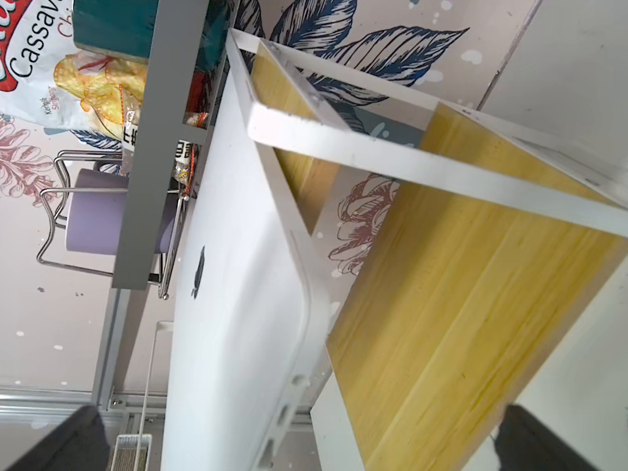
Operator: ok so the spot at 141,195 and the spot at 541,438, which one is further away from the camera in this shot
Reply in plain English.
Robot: The farther one is the spot at 141,195.
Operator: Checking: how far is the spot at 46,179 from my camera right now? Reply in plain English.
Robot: 516 millimetres.
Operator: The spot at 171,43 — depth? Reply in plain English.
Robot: The camera is 298 millimetres from the spot at 171,43.
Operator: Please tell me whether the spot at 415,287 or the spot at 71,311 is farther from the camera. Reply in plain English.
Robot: The spot at 71,311 is further.
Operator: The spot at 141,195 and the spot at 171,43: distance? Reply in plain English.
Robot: My estimate is 137 millimetres.
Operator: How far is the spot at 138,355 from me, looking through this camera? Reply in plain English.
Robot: Maybe 723 millimetres.
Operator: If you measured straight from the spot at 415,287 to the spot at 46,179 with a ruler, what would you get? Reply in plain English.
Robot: My estimate is 497 millimetres.
